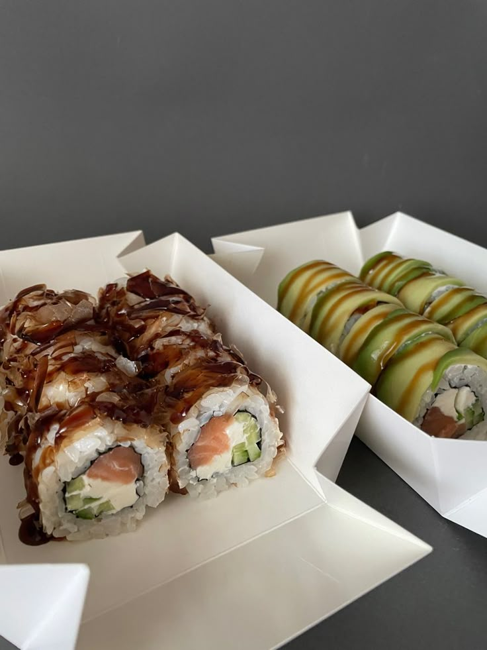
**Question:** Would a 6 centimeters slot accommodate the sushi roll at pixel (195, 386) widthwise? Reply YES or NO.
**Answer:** YES

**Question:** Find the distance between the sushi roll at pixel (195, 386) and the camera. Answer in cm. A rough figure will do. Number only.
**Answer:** 39

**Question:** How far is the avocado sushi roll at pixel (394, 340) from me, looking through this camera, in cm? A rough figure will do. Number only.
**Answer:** 43

